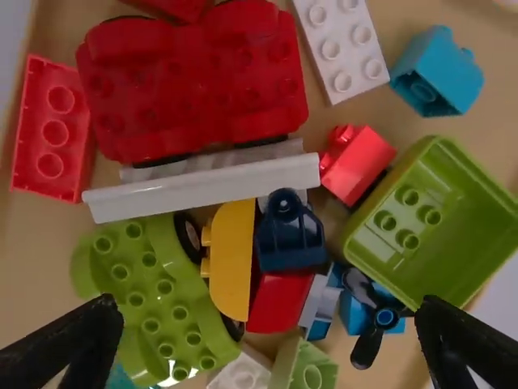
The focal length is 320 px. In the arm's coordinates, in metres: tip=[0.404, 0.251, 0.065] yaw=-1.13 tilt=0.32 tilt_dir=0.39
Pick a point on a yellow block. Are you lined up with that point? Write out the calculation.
Yellow block: at (229, 234)
Spot straight below the gripper: (265, 254)
Gap right in the image: about -0.016 m
Gap up in the image: about 0.010 m
Image right, in the arm's axes = (cos(yaw), sin(yaw)) = (cos(-1.13), sin(-1.13)) = (0.427, -0.904)
Image up, in the arm's axes = (-sin(yaw), cos(yaw)) = (0.904, 0.427)
Move = gap right * image right + gap up * image up = -0.016 * (0.427, -0.904) + 0.010 * (0.904, 0.427) = (0.002, 0.019) m
Target = tip + move = (0.404, 0.251) + (0.002, 0.019) = (0.406, 0.270) m
Distance to move = sqrt(0.002^2 + 0.019^2) = 0.019 m
Lined up (within 0.02 m)? 0.019 < 0.02, so yes
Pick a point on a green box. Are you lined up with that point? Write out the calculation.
Green box: at (434, 231)
Spot straight below the gripper: (265, 254)
Gap right in the image: about 0.088 m
Gap up in the image: about 0.007 m
Image right, in the arm's axes = (cos(yaw), sin(yaw)) = (cos(-1.13), sin(-1.13)) = (0.427, -0.904)
Image up, in the arm's axes = (-sin(yaw), cos(yaw)) = (0.904, 0.427)
Move = gap right * image right + gap up * image up = 0.088 * (0.427, -0.904) + 0.007 * (0.904, 0.427) = (0.044, -0.077) m
Target = tip + move = (0.404, 0.251) + (0.044, -0.077) = (0.448, 0.174) m
Distance to move = sqrt(0.044^2 + (-0.077)^2) = 0.089 m
Lined up (within 0.02 m)? 0.089 >= 0.02, so no
